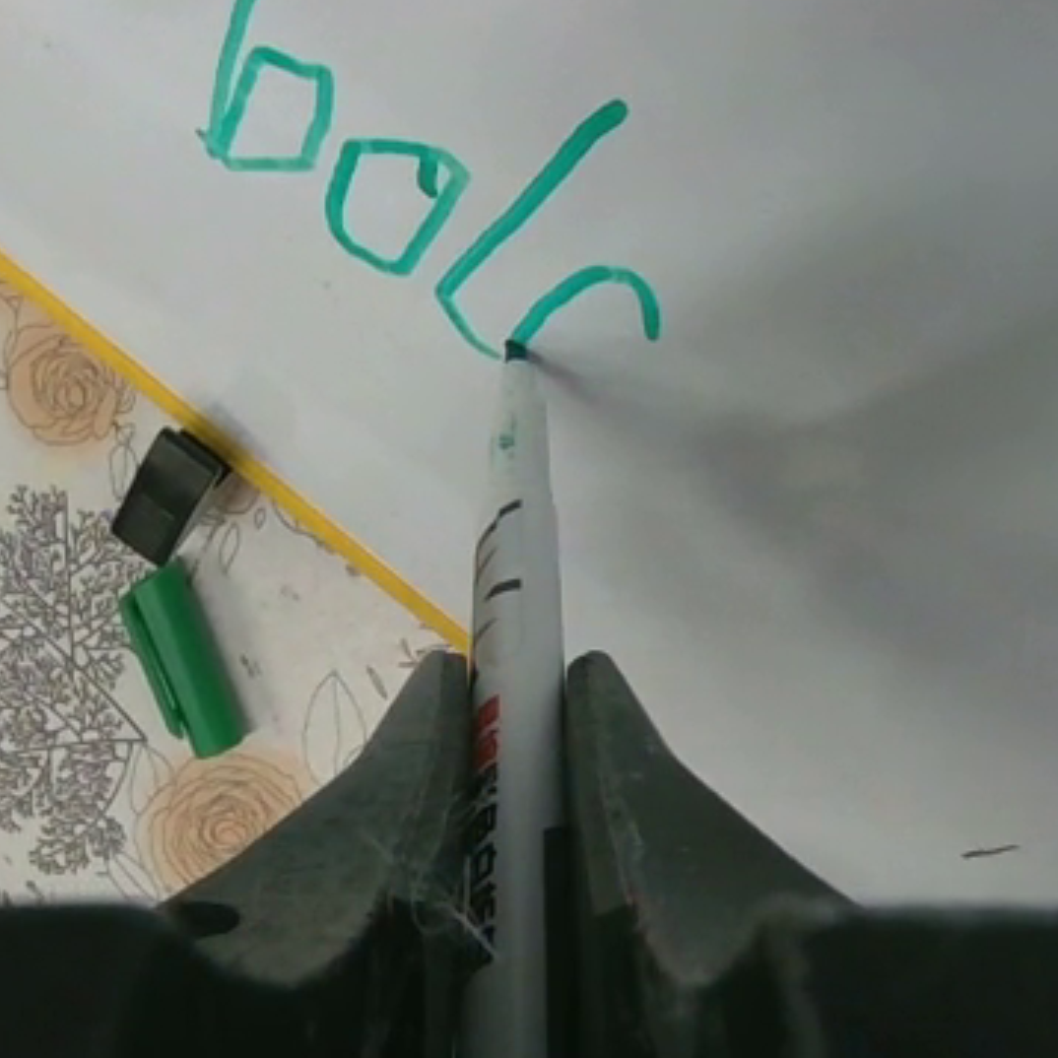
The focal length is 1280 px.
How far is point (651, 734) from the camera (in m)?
0.114
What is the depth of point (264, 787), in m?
0.280
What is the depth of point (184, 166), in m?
0.199
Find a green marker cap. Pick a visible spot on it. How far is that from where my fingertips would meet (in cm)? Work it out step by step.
Where the fingertips would meet: at (519, 680), depth ≈ 14.9 cm
Green marker cap: at (161, 610), depth ≈ 26.7 cm
Forward = object depth - fingertip depth = 26.7 - 14.9 = 11.8 cm
Right of the fingertips ≈ -7.5 cm
Down from the fingertips ≈ 0.0 cm
Total distance = √(forward² + right² + down²) = √(11.8² + (-7.5)² + 0.0²) = 14.0 cm
